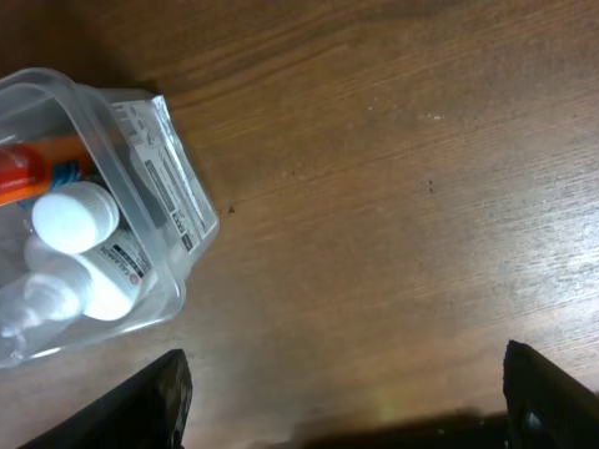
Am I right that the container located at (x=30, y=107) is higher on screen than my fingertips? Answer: yes
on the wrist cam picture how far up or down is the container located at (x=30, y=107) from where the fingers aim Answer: up by 3.9 centimetres
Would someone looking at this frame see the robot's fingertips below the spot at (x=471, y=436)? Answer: no
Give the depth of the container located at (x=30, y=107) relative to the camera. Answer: 20.8 centimetres
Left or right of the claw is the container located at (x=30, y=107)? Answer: left
